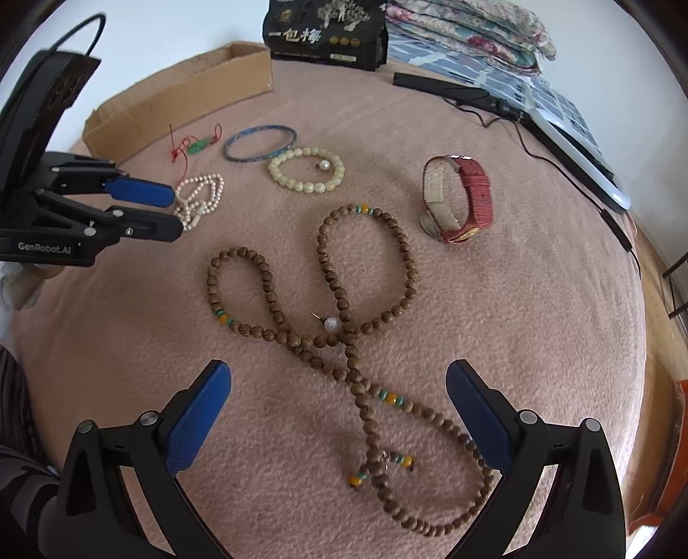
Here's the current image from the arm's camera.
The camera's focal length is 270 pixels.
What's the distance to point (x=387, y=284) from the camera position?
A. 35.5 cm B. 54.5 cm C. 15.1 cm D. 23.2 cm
C

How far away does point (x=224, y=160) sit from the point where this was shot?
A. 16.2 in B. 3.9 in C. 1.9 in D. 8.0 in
D

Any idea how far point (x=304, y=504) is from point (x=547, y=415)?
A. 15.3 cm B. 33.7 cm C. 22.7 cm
A

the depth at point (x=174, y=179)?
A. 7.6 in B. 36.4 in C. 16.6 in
A

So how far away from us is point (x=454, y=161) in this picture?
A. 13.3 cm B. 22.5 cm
A

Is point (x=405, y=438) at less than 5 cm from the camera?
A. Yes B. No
B

